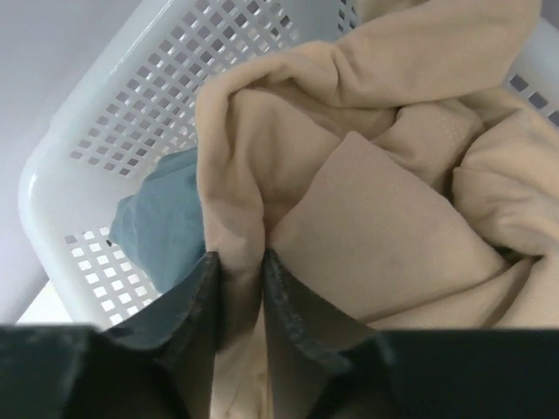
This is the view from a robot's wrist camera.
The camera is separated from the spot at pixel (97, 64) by 218 mm.
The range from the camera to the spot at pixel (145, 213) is 182 mm.
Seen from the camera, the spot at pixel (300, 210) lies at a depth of 139 mm.
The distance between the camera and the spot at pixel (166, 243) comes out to 175 mm.
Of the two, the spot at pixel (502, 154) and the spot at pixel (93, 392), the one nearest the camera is the spot at pixel (93, 392).
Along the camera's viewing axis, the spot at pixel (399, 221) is 138 mm out.
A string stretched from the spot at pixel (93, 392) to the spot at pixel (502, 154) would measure 154 mm.
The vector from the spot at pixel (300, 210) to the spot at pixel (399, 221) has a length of 35 mm.
